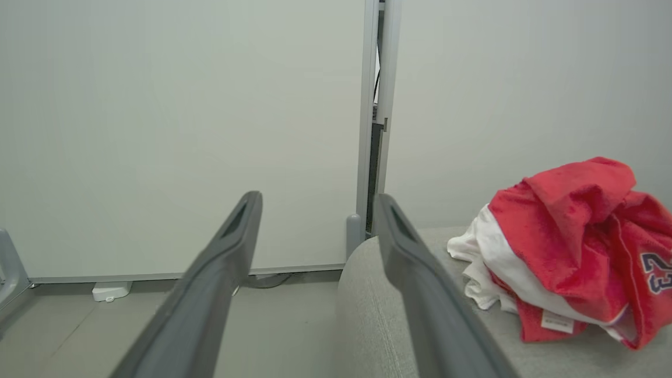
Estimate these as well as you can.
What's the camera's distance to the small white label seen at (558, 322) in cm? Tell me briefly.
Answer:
27.0 centimetres or so.
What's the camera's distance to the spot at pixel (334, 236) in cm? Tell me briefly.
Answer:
81.0 centimetres or so.
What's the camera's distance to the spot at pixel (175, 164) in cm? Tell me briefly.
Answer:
67.5 centimetres or so.
